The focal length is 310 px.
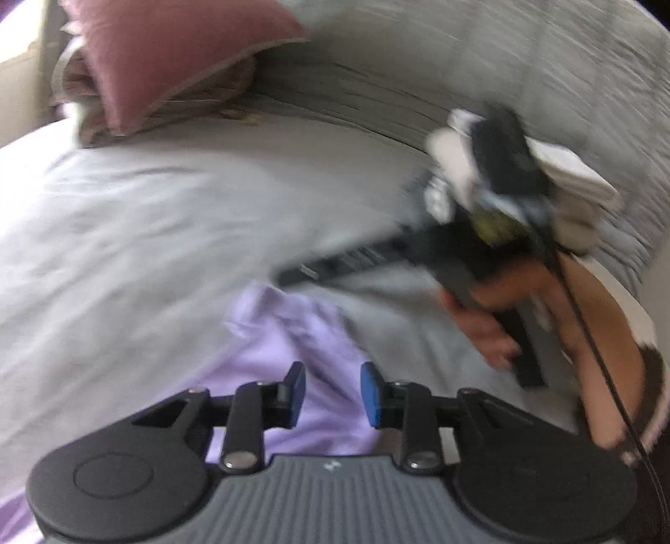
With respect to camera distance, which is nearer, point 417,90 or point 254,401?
point 254,401

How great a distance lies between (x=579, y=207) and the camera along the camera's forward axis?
24.5cm

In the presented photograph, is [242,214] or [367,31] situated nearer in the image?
[242,214]

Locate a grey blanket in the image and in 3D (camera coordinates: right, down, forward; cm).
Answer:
(502, 75), at (32.1, -41.4, 41.5)

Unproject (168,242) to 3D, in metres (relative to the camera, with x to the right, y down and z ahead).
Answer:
(-0.161, -0.052, 0.277)

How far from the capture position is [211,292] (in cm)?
24.2

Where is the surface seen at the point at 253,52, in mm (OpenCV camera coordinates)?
(-149, -463, 450)

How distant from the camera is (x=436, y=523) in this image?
42mm

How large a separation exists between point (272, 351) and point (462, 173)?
0.756ft

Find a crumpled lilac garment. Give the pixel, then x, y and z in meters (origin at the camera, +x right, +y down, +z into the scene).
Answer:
(289,339), at (-0.029, 0.030, 0.211)

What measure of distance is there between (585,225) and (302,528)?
1.251 feet

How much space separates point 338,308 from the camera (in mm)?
255

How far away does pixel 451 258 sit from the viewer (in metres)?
0.18

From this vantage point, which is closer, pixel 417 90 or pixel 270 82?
pixel 417 90

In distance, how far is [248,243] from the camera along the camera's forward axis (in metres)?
0.29

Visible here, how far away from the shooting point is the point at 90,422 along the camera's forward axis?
0.467ft

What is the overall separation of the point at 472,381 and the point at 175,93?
2.080 feet

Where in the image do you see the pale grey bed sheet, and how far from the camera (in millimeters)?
[125, 234], 277 millimeters

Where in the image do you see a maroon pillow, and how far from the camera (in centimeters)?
(167,55), 37.0 centimeters

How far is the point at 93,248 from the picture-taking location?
0.25 metres

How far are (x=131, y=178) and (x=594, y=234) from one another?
61.2 cm
